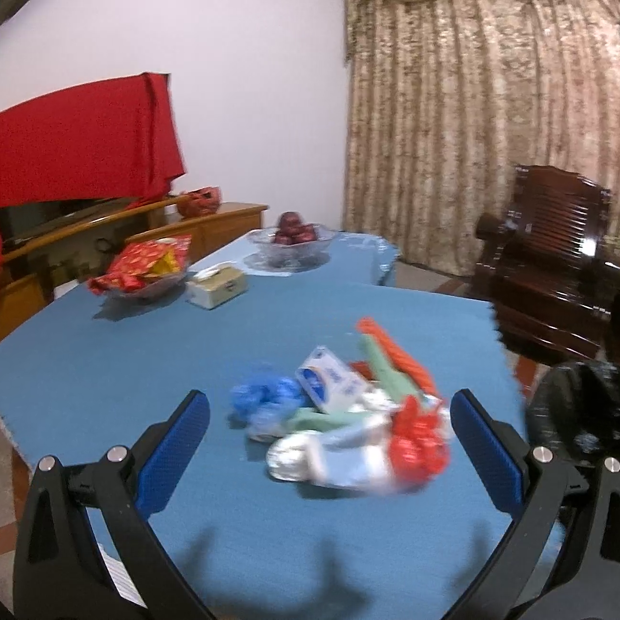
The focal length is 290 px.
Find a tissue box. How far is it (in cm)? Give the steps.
Pixel: (217, 286)
Endpoints: (207, 268), (224, 303)
Span in the image = sqrt((224 - 207)**2 + (303 - 268)**2) = 39 px
True span ~ 8.7 cm
Distance = focal length * true span / span in the image = 290 * 8.7 / 39 = 64.7 cm
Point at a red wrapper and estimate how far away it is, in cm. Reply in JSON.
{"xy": [417, 439], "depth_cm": 25.2}
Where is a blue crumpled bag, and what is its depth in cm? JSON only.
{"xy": [264, 396], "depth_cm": 31.0}
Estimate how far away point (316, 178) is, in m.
2.356
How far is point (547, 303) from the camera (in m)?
1.110
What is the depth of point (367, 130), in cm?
229.7
